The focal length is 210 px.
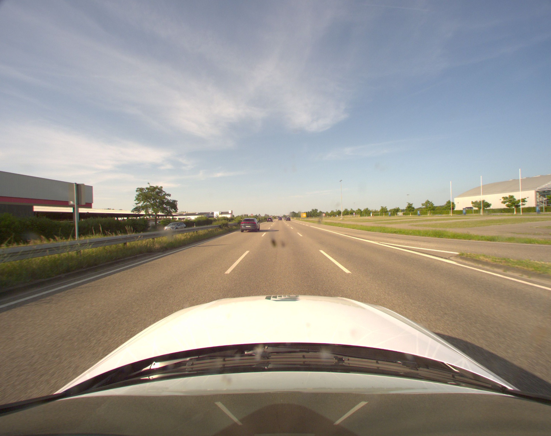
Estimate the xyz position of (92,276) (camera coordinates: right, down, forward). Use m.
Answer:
(-5.04, 1.59, 5.55)

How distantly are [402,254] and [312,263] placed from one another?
3969 millimetres

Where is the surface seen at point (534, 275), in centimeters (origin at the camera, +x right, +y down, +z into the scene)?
(612, 138, 495)

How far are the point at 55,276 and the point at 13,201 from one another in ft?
135

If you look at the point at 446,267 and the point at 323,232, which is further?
the point at 323,232

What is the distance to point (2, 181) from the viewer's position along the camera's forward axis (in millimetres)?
28371

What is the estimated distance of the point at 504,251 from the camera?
28.0ft

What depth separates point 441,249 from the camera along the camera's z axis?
9179 mm

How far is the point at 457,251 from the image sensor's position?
867 cm

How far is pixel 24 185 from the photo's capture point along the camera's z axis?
30811 millimetres

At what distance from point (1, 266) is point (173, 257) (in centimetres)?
424

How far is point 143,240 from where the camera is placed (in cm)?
975

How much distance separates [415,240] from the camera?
13.4m

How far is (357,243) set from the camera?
37.9 ft

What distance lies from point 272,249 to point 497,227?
35.5 m

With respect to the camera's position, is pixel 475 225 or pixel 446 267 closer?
pixel 446 267

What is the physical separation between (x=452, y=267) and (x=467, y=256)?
1533mm

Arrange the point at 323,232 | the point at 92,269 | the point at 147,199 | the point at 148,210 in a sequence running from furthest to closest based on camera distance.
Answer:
the point at 148,210
the point at 147,199
the point at 323,232
the point at 92,269

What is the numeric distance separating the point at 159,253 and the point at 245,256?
13.0 ft

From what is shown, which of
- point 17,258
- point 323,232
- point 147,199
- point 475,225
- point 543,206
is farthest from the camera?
point 543,206

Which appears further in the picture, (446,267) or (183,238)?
(183,238)

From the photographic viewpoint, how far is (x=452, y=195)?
7253 cm

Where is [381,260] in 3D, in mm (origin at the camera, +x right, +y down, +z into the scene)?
(3507, 1482, 7069)
